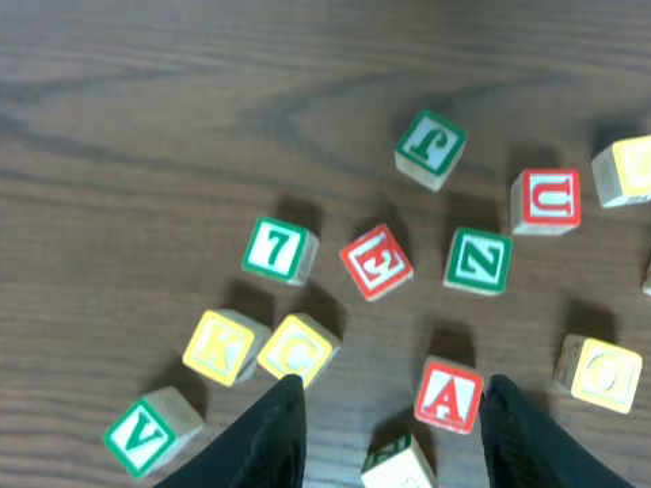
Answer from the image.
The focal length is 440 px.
**If the block near <635, 171> got shoved toward the yellow cube near <297, 353>, would it move to the right from the camera's view?**
No.

**After rotating the photo 90 degrees clockwise, is the yellow cube near <297, 353> lower or higher than the block near <635, 171>?**
Higher.

